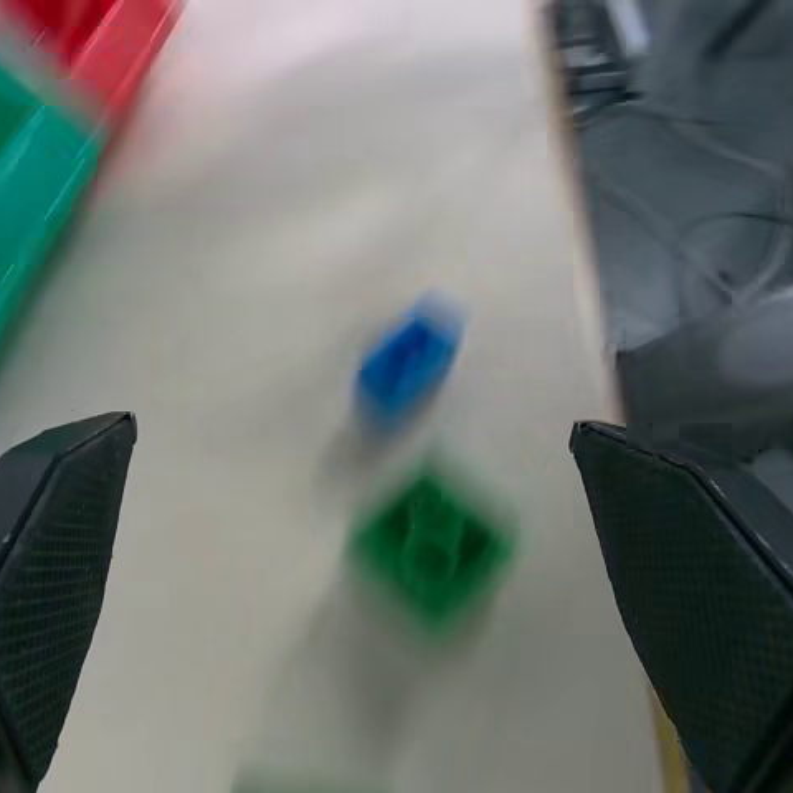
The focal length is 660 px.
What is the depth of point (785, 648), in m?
0.059
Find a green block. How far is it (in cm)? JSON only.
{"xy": [438, 552], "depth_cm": 16.4}
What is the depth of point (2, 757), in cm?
6.3
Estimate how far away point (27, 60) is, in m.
0.243
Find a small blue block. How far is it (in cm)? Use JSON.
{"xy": [405, 367], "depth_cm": 20.2}
